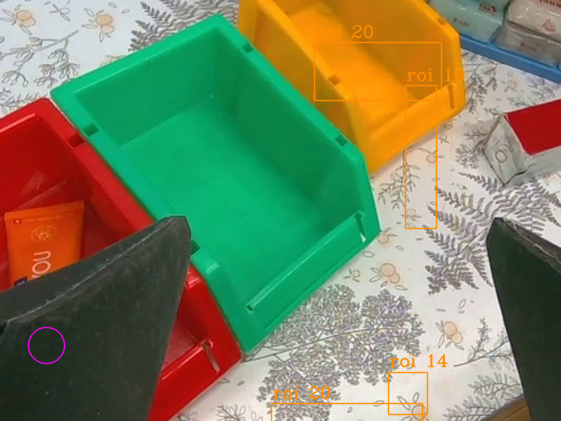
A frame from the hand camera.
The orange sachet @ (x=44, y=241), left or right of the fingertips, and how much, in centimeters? 18.1 centimeters to the left
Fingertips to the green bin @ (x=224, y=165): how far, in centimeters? 24.2 centimeters
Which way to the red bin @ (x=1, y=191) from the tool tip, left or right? Left
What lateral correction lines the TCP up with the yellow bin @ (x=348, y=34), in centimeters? 0.3 centimeters to the right
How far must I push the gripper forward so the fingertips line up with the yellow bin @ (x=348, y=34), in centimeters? 31.4 centimeters
